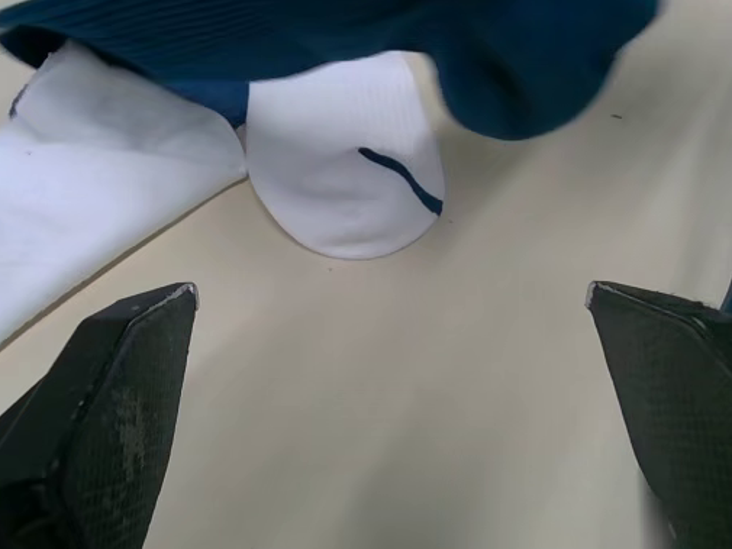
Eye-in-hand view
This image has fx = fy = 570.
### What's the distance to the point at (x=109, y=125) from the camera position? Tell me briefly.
8.2 inches or so.

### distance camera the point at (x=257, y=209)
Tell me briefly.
8.8 inches or so.

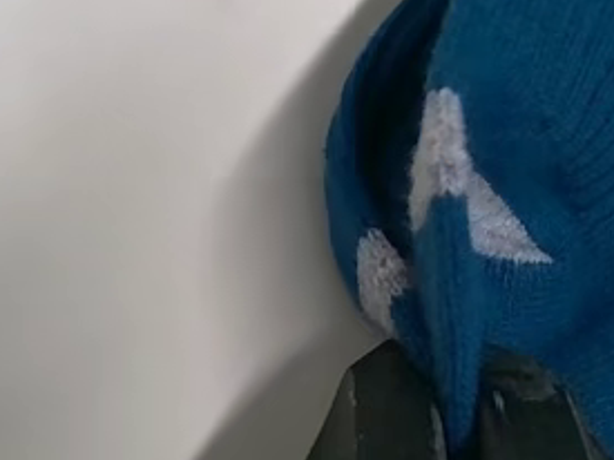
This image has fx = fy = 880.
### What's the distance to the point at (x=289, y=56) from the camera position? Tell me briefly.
4.1 inches or so.

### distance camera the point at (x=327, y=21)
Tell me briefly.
4.3 inches or so.

